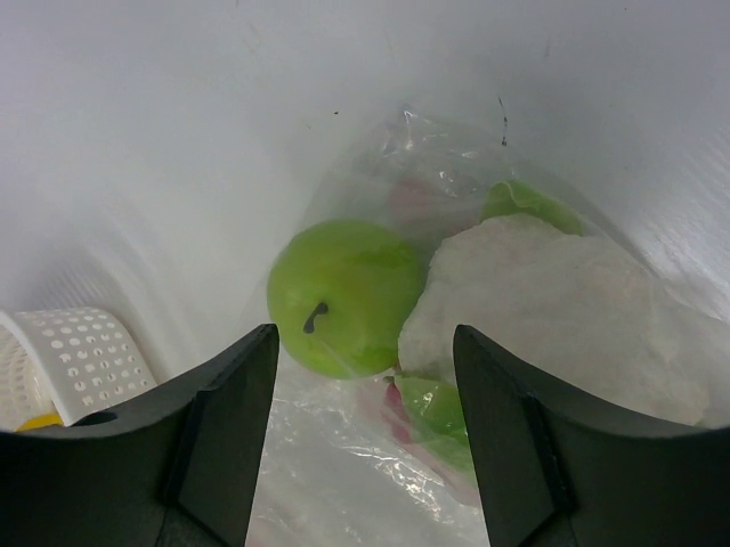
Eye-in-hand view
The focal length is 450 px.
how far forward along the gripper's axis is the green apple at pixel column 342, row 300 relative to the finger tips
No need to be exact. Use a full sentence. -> The forward offset of the green apple at pixel column 342, row 300 from the gripper's fingertips along the tool axis is 4 cm.
